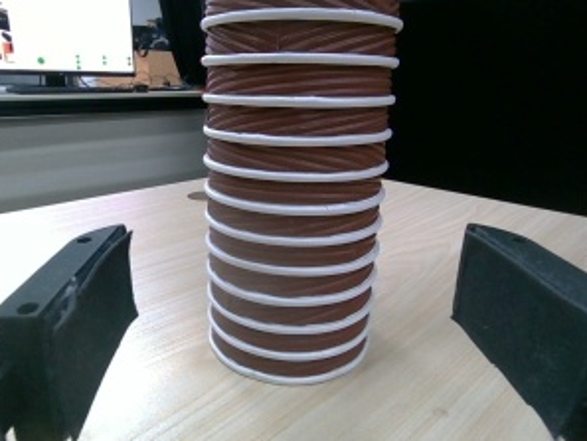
**Quick one: depth of the point at column 342, row 149? Spell it out.**
Seventeen centimetres.

**Need depth of the point at column 72, row 40 from the camera. Spell it out.**
One hundred fifty centimetres.

**Is it the case that the point at column 76, row 190 is closer to the camera than the point at column 127, row 414? Answer yes or no.**
No.

**Check if the point at column 117, row 394 is closer to camera than the point at column 194, row 149. Answer yes or no.**
Yes.

